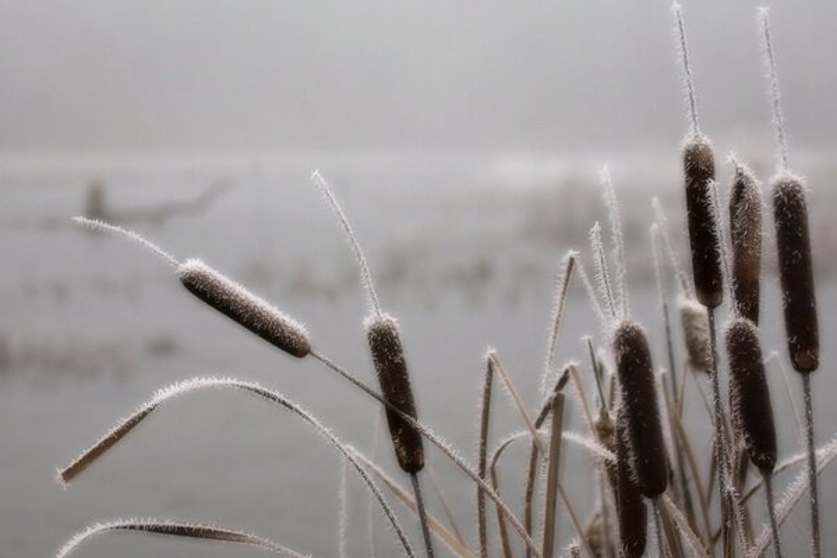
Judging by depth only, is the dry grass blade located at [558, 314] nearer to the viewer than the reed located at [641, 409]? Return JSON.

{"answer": false}

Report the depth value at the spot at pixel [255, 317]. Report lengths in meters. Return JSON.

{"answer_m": 1.31}

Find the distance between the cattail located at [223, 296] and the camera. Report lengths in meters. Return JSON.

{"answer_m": 1.32}

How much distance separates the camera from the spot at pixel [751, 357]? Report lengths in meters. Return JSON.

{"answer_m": 1.32}

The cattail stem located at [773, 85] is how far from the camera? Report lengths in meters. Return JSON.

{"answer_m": 1.43}

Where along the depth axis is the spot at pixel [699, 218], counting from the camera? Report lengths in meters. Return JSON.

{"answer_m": 1.36}

